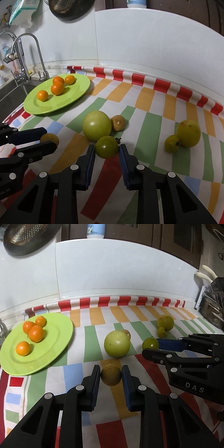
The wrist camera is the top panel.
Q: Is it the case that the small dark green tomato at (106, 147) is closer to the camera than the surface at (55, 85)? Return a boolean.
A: True
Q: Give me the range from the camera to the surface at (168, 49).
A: 22.5 centimeters.
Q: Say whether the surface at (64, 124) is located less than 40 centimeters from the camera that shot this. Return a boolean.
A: True
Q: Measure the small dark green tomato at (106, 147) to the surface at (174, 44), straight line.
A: 29.9 centimeters.
